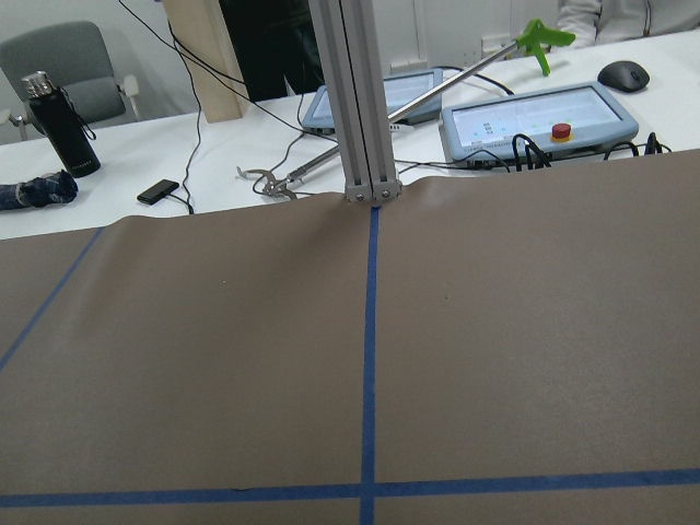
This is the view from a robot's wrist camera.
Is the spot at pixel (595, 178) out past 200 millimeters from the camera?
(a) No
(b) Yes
(b)
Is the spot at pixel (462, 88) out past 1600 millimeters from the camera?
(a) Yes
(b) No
(b)
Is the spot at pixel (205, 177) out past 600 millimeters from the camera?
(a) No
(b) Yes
(b)
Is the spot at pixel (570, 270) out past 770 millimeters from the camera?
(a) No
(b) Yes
(a)
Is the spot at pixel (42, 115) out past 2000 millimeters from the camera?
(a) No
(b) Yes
(a)
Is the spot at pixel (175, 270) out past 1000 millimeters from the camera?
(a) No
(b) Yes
(a)
